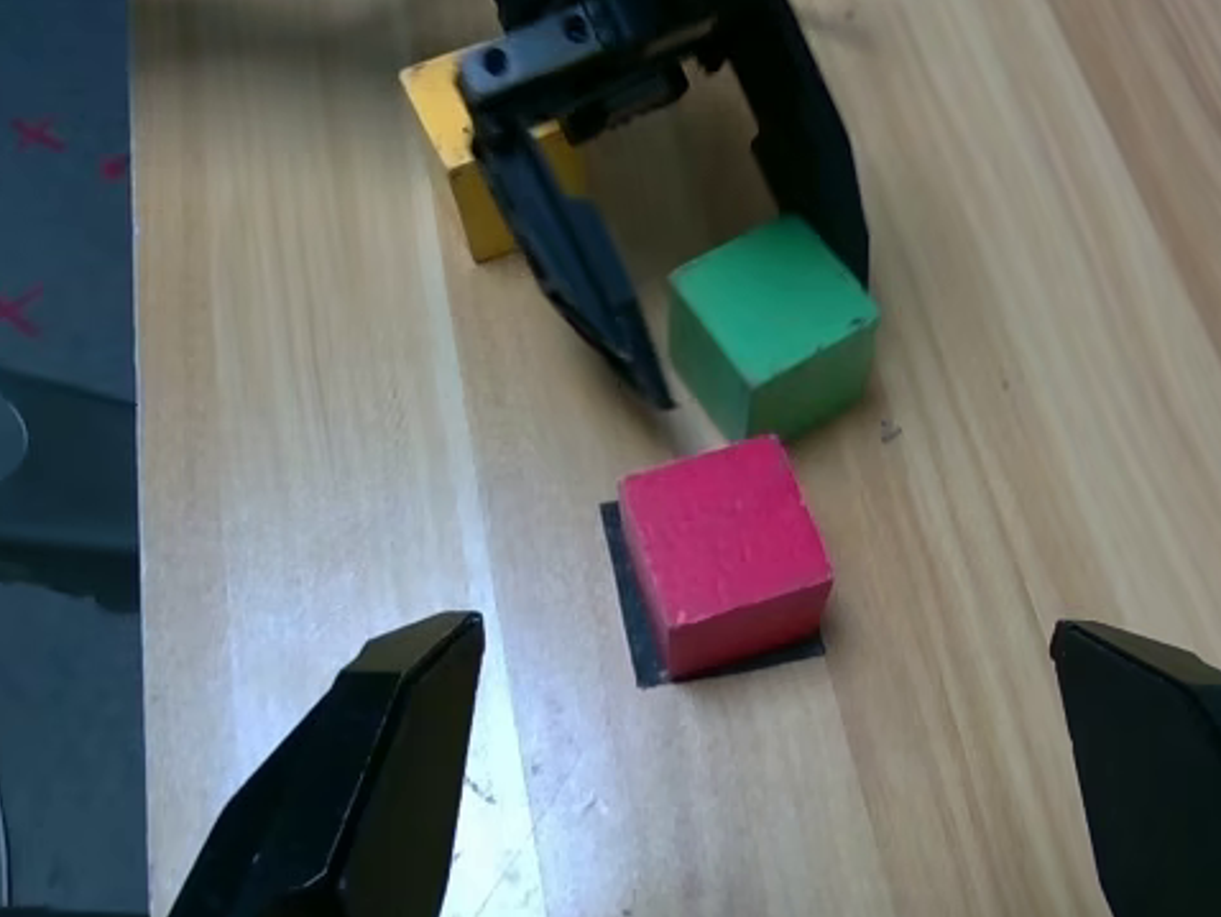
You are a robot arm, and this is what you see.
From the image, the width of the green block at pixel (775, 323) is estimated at 55 millimetres.
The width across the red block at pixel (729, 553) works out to 44 millimetres.
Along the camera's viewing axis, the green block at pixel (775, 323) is 260 millimetres out.
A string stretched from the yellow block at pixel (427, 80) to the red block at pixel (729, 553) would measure 169 millimetres.
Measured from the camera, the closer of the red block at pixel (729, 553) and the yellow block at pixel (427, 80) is the red block.
